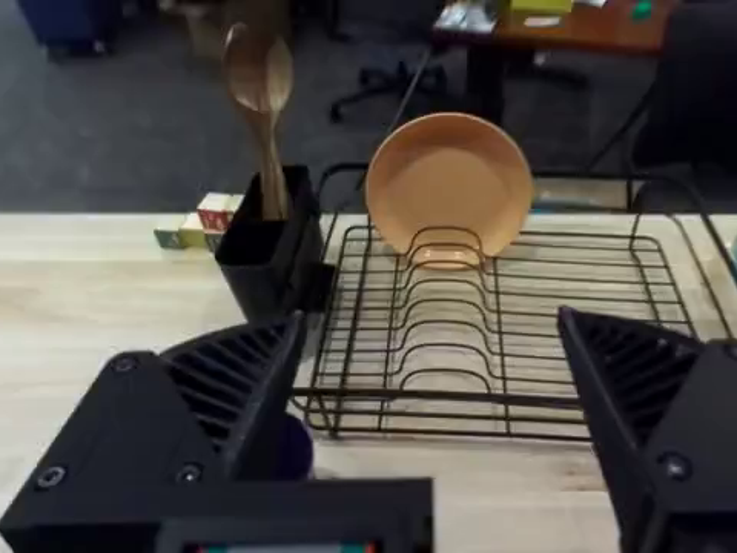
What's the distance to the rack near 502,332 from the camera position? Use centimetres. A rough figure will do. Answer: 57
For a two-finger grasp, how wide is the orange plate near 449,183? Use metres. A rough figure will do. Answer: 0.17
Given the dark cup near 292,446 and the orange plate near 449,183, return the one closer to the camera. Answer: dark cup
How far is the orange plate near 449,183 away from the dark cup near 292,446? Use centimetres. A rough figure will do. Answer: 33
